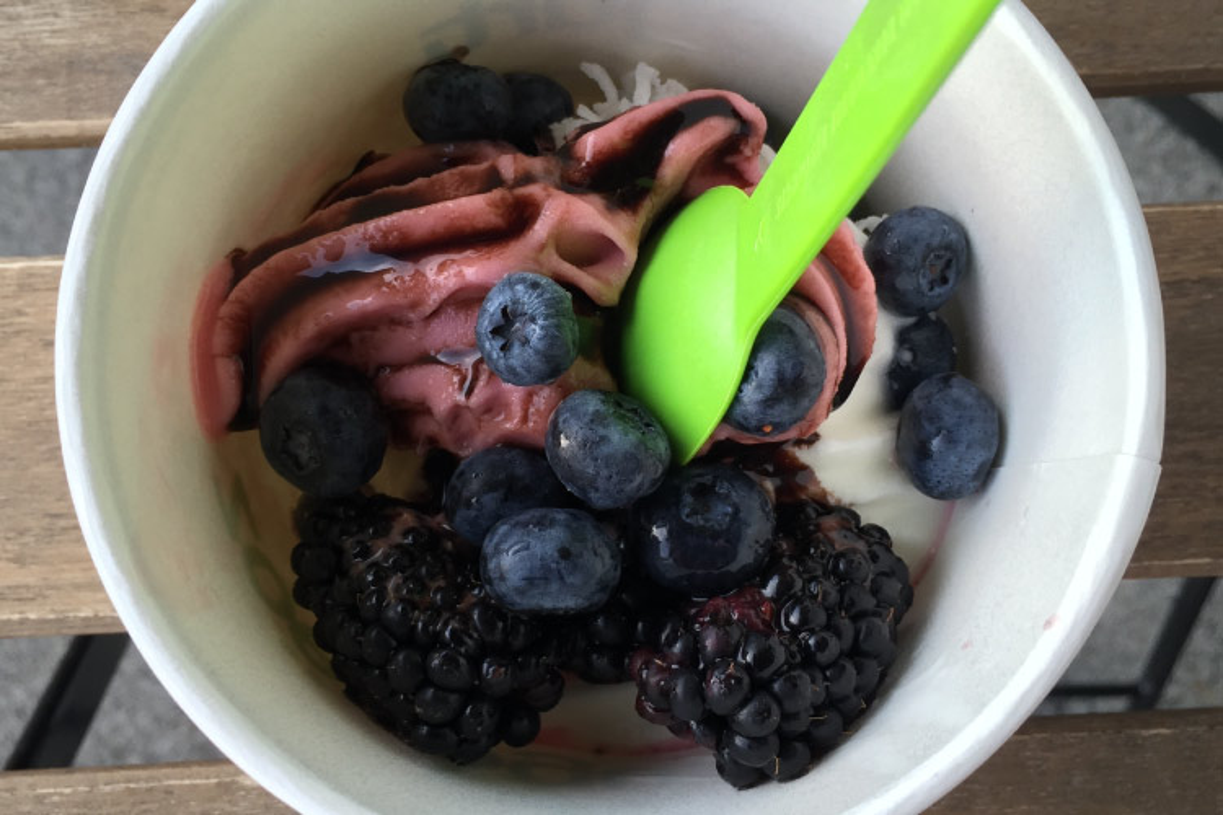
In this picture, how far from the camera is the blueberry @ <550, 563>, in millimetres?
160
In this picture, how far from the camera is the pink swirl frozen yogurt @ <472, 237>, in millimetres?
173
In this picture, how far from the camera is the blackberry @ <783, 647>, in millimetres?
160
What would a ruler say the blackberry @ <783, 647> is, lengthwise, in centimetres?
2.7
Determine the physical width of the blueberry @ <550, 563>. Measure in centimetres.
1.3
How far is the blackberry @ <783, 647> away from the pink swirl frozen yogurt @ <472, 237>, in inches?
2.1
